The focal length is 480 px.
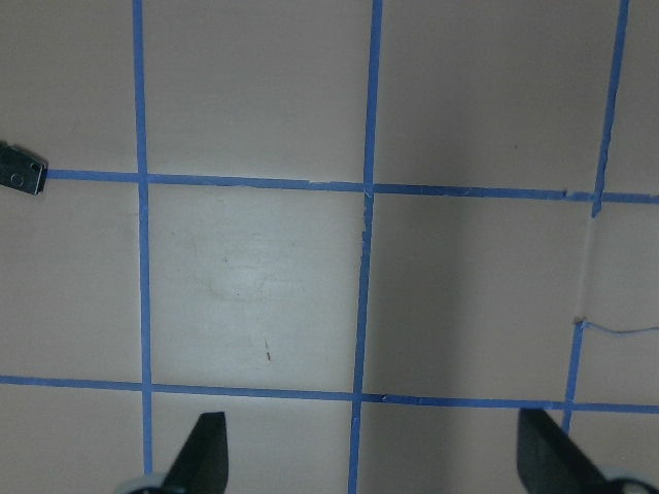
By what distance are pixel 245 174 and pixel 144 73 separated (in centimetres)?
14.3

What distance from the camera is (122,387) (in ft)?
1.796

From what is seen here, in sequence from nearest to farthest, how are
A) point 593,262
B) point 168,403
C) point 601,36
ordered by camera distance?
1. point 601,36
2. point 593,262
3. point 168,403

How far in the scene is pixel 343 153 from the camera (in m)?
0.500

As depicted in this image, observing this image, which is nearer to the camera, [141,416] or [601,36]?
[601,36]

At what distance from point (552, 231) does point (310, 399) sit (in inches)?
12.84

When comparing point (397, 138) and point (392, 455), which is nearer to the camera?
point (397, 138)

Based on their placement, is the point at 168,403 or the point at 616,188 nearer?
the point at 616,188

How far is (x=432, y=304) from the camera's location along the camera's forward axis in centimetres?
52.7

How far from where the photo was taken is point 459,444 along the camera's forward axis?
0.555m

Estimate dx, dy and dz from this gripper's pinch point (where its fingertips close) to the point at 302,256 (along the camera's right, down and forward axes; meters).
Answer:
(-0.045, -0.049, 0.359)

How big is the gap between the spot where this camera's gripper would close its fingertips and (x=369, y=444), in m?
0.432

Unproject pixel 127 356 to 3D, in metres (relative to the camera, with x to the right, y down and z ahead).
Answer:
(-0.232, 0.122, 0.541)

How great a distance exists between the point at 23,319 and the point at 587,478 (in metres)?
0.588

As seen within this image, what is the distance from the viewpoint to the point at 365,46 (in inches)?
18.96

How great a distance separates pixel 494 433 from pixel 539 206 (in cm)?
26.5

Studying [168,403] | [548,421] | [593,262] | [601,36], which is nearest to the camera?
[548,421]

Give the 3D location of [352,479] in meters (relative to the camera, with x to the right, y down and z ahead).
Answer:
(0.024, 0.272, 0.563)

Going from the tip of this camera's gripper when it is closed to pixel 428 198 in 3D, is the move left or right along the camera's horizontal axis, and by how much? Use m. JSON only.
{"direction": "right", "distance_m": 0.090}

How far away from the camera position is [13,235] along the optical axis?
0.518 meters

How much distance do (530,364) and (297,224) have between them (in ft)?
1.003

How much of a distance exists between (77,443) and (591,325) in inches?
23.82

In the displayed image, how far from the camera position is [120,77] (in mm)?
489

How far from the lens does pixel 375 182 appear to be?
50.5cm

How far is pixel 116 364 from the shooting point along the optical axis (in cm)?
54.3

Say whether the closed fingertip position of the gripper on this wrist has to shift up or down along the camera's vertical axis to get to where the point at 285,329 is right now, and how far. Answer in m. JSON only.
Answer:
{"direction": "down", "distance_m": 0.033}

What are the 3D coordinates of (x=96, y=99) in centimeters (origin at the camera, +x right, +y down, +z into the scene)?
(-24.4, -15.5, 49.3)
